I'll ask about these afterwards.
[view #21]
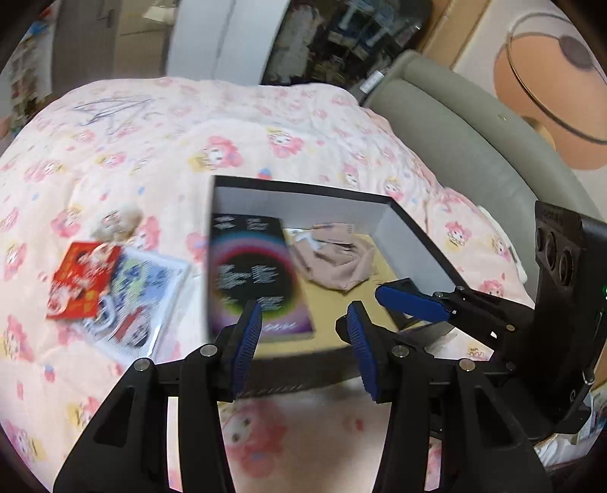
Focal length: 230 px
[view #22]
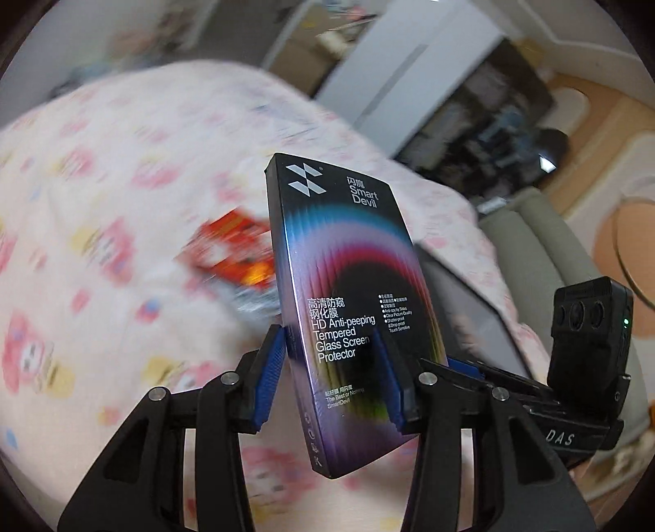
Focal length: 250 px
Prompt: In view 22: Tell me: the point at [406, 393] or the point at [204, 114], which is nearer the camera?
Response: the point at [406, 393]

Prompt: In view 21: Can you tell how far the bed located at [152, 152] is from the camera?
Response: approximately 47.3cm

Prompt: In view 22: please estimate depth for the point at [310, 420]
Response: approximately 9.6cm

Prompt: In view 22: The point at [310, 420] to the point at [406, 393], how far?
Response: approximately 4.8cm

